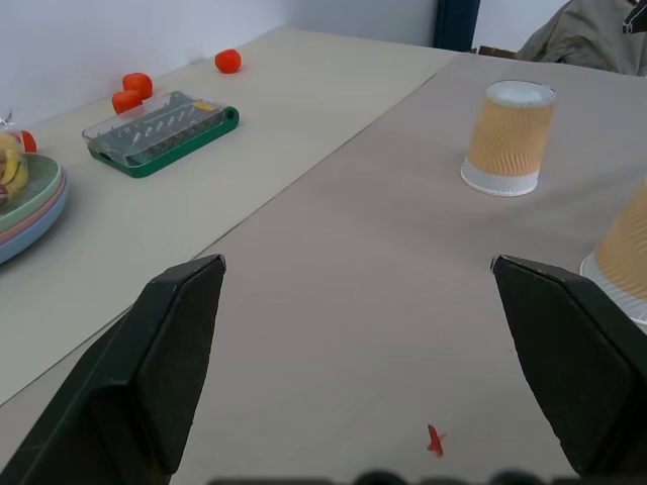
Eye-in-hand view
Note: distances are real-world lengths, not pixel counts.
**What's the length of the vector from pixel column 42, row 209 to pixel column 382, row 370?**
Approx. 31.1 cm.

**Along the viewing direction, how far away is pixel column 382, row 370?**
Approx. 23.9 cm.

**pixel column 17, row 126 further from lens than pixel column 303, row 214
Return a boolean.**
True

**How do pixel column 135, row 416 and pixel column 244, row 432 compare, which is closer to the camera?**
Pixel column 135, row 416.

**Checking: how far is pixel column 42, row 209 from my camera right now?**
Approx. 34.0 cm.

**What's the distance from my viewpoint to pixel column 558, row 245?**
Approx. 31.8 cm.

